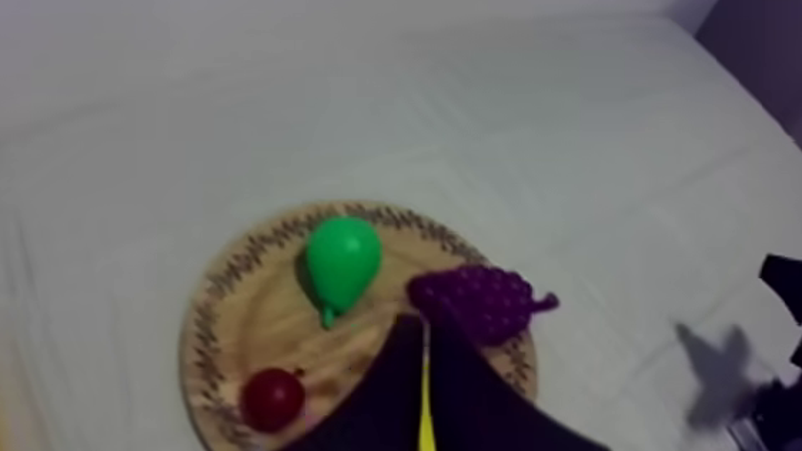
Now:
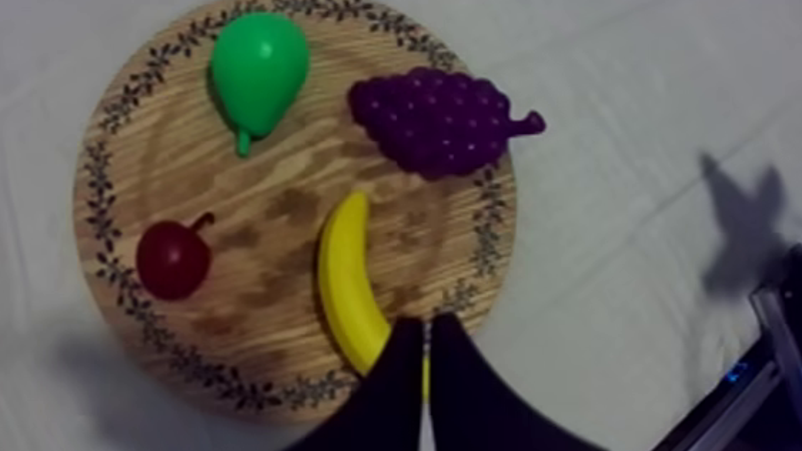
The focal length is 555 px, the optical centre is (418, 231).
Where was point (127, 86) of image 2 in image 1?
[231, 263]
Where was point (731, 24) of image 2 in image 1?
[693, 218]
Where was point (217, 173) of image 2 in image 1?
[304, 339]
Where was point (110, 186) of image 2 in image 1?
[215, 339]
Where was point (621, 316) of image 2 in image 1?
[624, 448]
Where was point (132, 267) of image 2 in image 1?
[234, 405]
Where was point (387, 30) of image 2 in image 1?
[433, 238]
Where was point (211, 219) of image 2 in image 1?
[302, 373]
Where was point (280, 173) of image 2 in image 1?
[355, 342]
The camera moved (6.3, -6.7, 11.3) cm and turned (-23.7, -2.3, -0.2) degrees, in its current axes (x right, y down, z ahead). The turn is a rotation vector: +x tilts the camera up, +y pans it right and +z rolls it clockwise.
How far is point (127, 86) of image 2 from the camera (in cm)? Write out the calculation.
In image 1: (231, 263)
Lens distortion: too large to triangulate
Depth: about 36.8 cm
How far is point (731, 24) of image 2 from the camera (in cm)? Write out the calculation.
In image 1: (693, 218)
Lens distortion: too large to triangulate
Depth: about 55.0 cm
